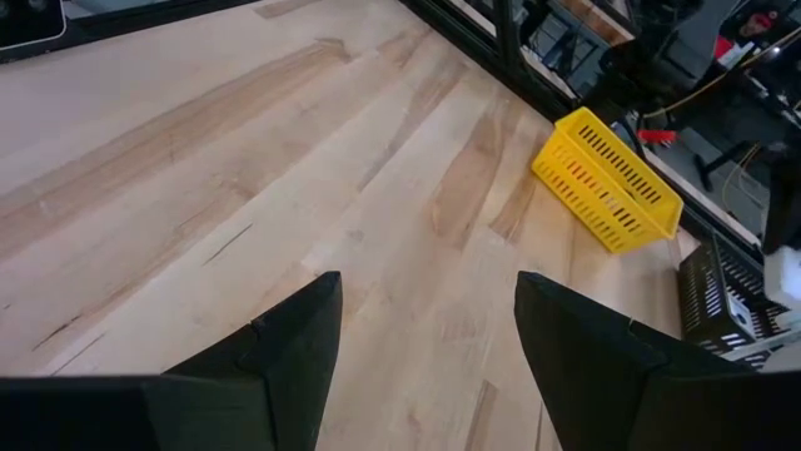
What's the left-right separation from the fingertips to the yellow basket @ (588, 167), in cm? Just the number. Positive means right.
=> +17
Teleop check — nudging the hand 60 cm forward, would it still be short of the yellow basket @ (588, 167)? Reply YES or NO.
=> NO
